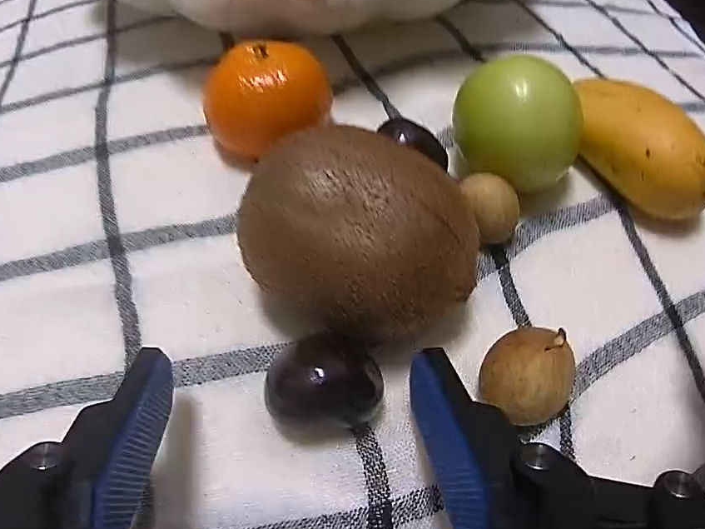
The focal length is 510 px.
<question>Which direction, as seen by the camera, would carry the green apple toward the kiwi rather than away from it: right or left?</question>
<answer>left</answer>
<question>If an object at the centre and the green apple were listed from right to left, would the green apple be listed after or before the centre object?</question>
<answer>before</answer>
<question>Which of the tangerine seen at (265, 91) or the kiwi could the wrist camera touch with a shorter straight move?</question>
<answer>the kiwi</answer>
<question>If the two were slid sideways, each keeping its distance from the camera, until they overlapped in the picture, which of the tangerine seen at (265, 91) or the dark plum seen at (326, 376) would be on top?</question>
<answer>the dark plum</answer>
